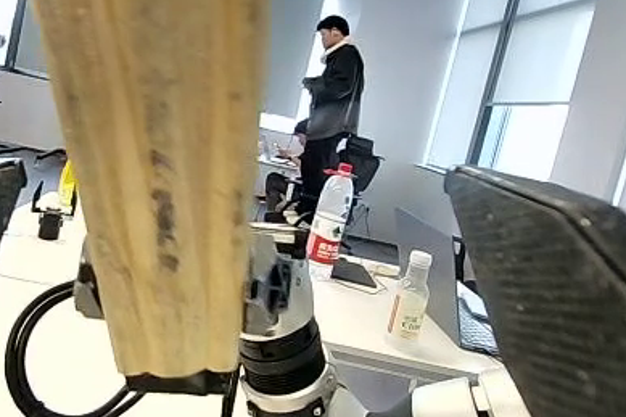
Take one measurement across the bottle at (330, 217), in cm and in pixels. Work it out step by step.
Physical size ≈ 24.7 cm
Endpoints: (318, 261), (345, 165)
Size in pixels = √((345 - 318)² + (261 - 165)²) = 100 px
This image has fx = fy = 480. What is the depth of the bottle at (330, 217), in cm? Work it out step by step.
Depth = focal length · physical size / size in pixels = 480 · 24.7 / 100 = 118.6 cm
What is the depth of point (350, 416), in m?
0.348
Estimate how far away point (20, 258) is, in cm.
95.4
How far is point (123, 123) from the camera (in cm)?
11.1
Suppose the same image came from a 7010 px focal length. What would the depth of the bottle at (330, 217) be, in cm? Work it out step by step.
Depth = focal length · physical size / size in pixels = 7010 · 24.7 / 100 = 1731.5 cm
